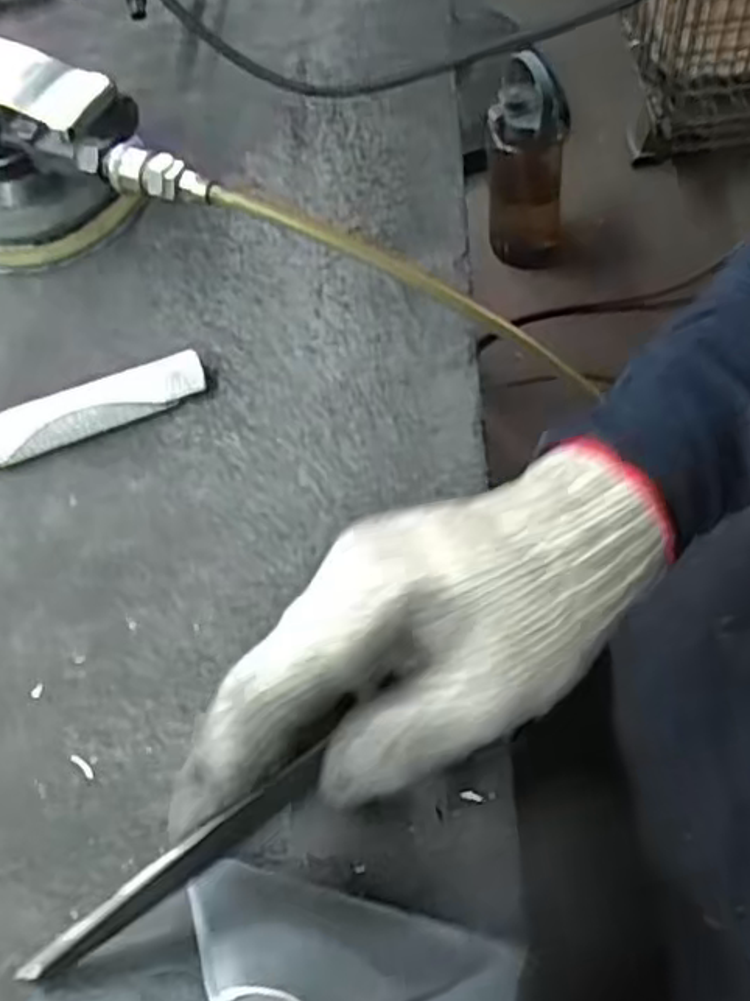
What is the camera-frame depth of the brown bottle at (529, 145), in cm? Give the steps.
Opposite edges: (527, 48), (527, 268)
Physical size parallel to the image plane ≈ 33.8 cm
Size in pixels = 268 − 48 = 220 px
Focal length ≈ 910 px
Distance = focal length × physical size / size in pixels = 910 × 33.8 / 220 = 139.8 cm
